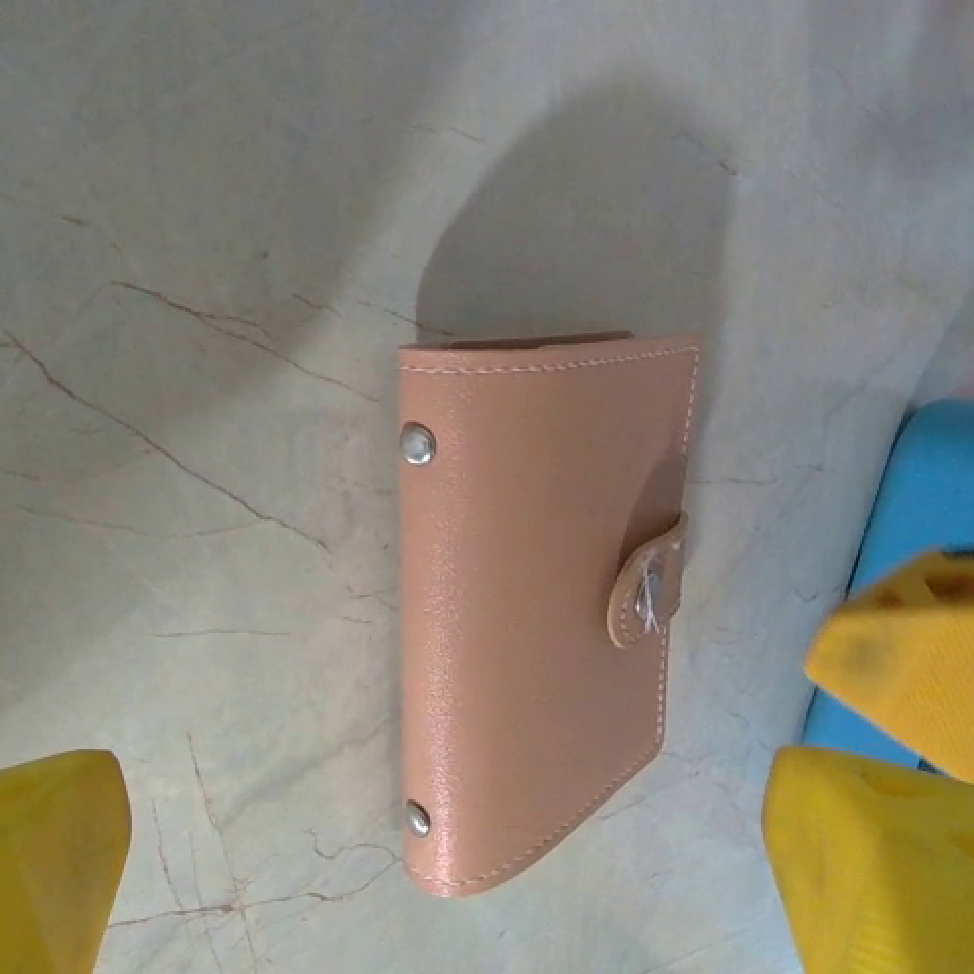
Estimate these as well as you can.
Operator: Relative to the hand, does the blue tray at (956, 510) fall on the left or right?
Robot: Right.
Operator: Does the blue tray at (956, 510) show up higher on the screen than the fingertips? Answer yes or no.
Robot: Yes.
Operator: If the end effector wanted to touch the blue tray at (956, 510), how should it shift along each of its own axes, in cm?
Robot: Right 19.8 centimetres, down 6.7 centimetres, forward 19.8 centimetres.
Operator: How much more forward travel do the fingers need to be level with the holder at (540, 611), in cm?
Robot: 5.6 centimetres.
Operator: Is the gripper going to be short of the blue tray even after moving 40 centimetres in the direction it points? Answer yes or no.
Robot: No.
